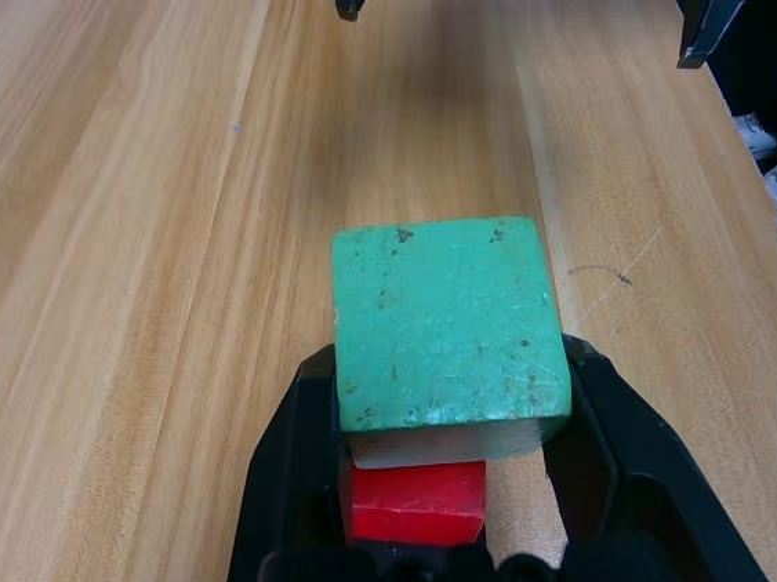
is the green block located at x=450, y=324 over 5.4 centimetres wide
no
In three-dimensional space, how far apart are the red block located at x=416, y=501 and the green block located at x=450, y=324 in cm? No need to be exact. Number only.
5
